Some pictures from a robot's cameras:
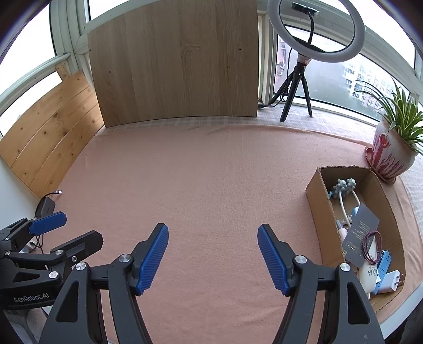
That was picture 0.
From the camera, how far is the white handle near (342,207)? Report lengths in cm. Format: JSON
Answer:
{"value_cm": 20.6}
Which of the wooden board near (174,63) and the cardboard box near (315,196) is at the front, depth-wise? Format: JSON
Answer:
{"value": "cardboard box"}
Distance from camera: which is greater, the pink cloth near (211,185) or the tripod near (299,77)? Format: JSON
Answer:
{"value": "tripod"}
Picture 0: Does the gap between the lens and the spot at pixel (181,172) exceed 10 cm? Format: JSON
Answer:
{"value": true}
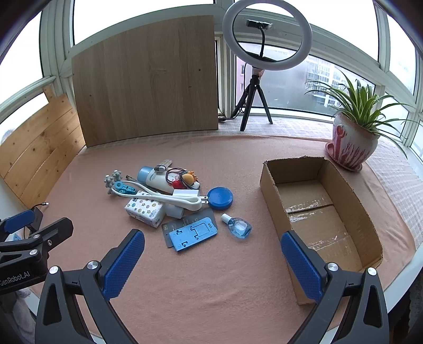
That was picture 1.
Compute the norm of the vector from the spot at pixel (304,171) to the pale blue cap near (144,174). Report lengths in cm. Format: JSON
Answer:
{"value_cm": 34.4}
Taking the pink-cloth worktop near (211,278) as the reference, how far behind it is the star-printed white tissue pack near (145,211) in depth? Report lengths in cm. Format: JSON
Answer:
{"value_cm": 4.5}
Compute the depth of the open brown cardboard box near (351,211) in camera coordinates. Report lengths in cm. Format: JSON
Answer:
{"value_cm": 22.3}
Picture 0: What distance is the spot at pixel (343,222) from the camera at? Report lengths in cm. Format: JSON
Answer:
{"value_cm": 21.5}
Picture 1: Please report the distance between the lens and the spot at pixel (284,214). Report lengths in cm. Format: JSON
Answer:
{"value_cm": 21.3}
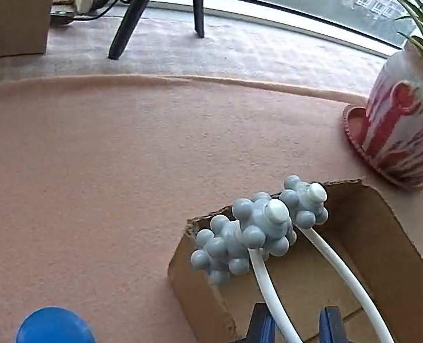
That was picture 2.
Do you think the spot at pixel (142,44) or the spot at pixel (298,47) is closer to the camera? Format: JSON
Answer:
{"value": "spot at pixel (142,44)"}
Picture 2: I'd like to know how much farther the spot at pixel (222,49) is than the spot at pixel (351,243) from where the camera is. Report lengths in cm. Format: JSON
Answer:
{"value_cm": 17.7}
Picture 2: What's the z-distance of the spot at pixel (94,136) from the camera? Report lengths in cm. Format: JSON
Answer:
{"value_cm": 28.8}
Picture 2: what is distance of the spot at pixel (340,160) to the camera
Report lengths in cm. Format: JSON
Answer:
{"value_cm": 38.0}
